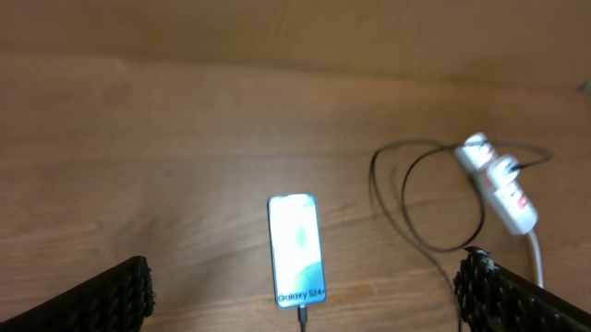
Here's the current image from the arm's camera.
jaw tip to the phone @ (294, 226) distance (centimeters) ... 36.6
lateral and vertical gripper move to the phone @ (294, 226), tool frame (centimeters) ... left by 0.3, down by 21.0
